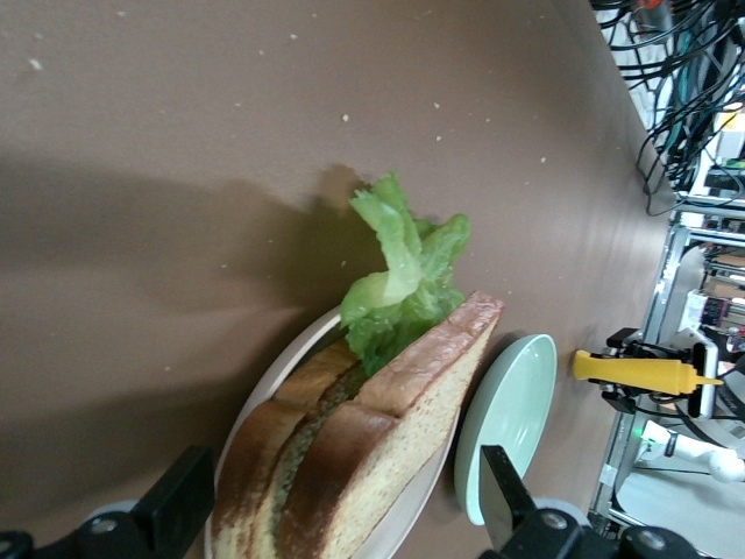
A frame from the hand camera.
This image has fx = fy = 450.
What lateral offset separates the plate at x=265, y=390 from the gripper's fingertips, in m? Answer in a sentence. With respect to the gripper tips, the lateral displacement of the plate at x=265, y=390 is 0.035 meters left.
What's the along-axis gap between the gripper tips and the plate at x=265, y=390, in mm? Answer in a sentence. Along where the gripper points, the separation between its tips and the plate at x=265, y=390 is 21 millimeters.
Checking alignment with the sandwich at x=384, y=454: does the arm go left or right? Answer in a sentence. Relative to the end effector, the sandwich at x=384, y=454 falls on the right.
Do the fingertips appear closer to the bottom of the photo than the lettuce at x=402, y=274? Yes.
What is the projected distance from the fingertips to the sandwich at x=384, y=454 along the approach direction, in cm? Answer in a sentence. Along where the gripper points, the separation between its tips and the sandwich at x=384, y=454 is 0.6 centimeters.
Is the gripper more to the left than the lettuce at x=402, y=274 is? yes
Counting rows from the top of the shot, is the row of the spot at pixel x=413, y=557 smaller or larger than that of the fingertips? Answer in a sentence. The row number is larger for the spot at pixel x=413, y=557.
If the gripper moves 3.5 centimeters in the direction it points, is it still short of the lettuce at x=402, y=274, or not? yes
